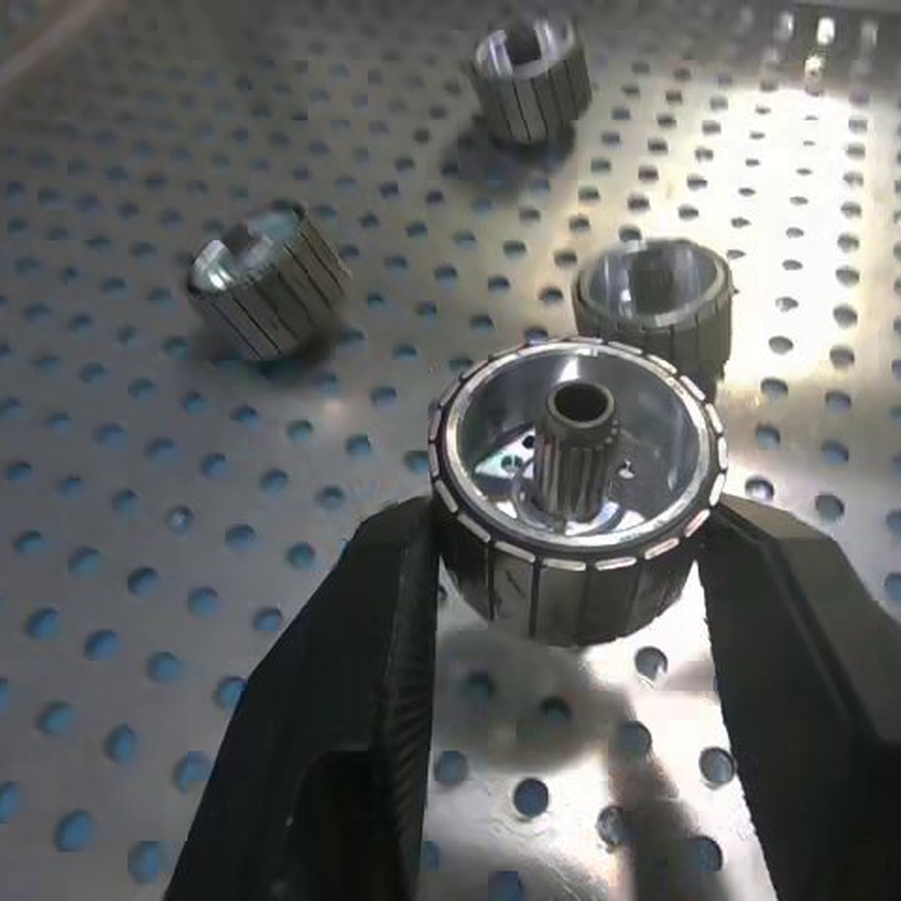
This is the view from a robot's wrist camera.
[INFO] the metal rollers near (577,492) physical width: 3.6 cm
